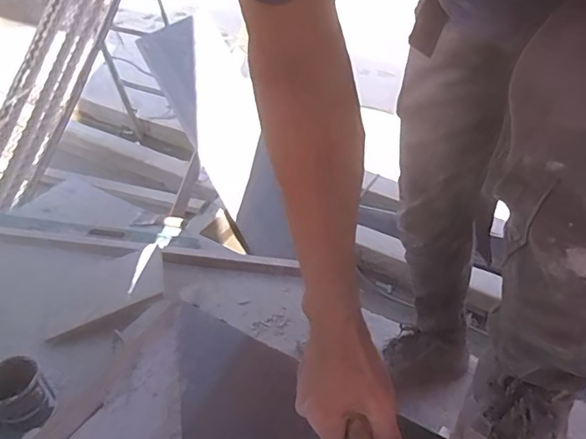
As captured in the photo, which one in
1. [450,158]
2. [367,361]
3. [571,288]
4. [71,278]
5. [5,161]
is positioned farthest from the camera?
[5,161]

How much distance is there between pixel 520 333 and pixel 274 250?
1.88m

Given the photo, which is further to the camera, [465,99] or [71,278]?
[71,278]

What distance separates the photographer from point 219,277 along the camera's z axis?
1.35 m

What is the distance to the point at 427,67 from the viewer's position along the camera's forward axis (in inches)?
22.43

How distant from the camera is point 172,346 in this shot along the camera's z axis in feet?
2.24

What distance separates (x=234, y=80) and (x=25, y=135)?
1.17 meters

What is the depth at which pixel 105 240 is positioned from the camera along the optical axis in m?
1.48

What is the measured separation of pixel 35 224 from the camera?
5.194 feet

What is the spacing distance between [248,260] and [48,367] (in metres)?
0.56

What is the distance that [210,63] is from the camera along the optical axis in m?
2.14

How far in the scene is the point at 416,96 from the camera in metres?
0.60

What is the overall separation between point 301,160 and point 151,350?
0.43 meters

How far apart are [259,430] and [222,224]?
7.021ft

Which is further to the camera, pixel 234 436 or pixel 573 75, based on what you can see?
pixel 234 436

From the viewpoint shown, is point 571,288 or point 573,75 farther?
point 571,288

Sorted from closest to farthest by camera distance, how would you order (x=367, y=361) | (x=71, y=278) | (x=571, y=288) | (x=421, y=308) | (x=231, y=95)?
(x=571, y=288) < (x=367, y=361) < (x=421, y=308) < (x=71, y=278) < (x=231, y=95)

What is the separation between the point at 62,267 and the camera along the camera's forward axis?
1393 millimetres

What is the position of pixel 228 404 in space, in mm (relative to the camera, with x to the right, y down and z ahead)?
(-75, 218, 580)

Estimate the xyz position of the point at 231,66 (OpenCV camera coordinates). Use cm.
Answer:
(-28.1, -70.7, 219.6)

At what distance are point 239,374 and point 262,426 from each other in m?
0.07

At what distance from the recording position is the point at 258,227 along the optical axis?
223.9cm

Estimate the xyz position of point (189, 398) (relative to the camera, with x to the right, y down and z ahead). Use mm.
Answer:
(-125, 217, 599)
